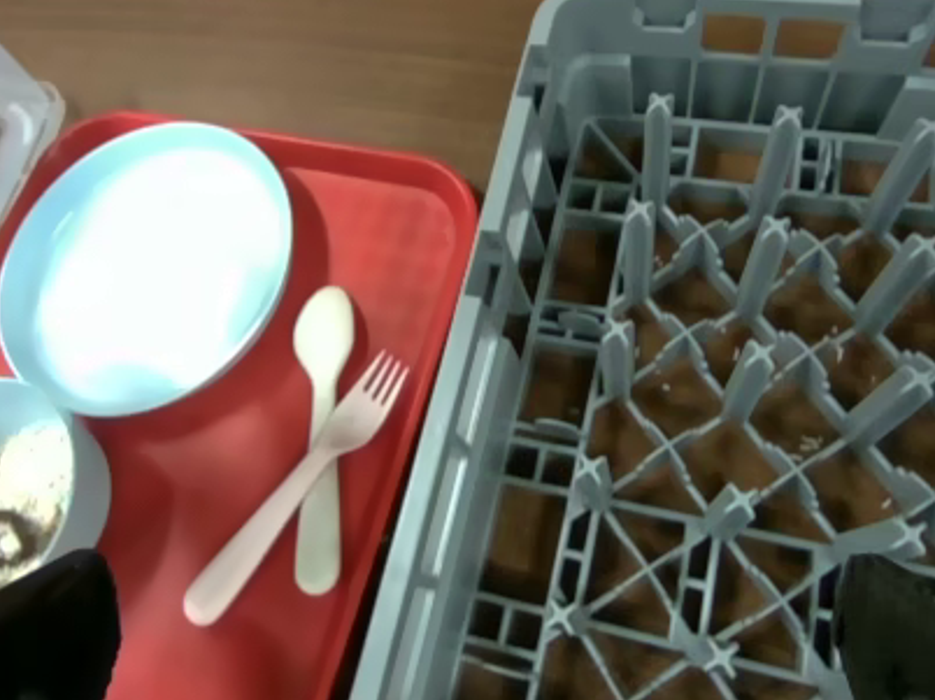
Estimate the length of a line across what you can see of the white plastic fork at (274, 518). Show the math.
Real span ≈ 15.7 cm
Edge pixels: (191, 621), (401, 364)
Span in the image = sqrt((401 - 191)^2 + (621 - 364)^2) = 332 px
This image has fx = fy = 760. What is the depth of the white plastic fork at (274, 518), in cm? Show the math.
Depth = focal length * real span / span in the image = 760 * 15.7 / 332 = 35.9 cm
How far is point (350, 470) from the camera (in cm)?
37.3
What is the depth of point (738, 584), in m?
0.316
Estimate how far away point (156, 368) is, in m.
0.419
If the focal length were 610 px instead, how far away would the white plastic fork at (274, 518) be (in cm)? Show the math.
Depth = focal length * real span / span in the image = 610 * 15.7 / 332 = 28.8 cm
